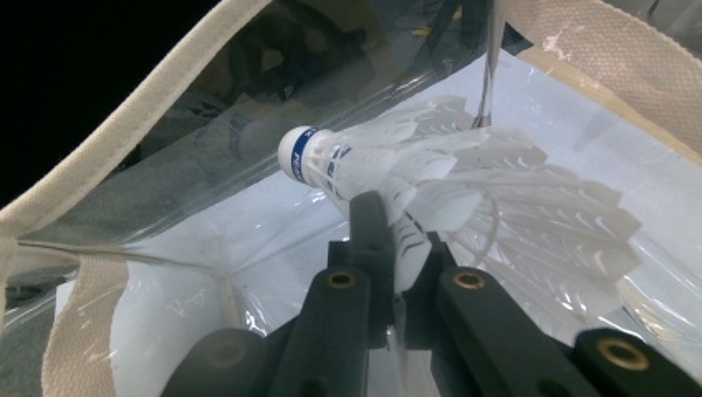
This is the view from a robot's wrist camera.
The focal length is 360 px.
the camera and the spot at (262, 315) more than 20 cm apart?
yes

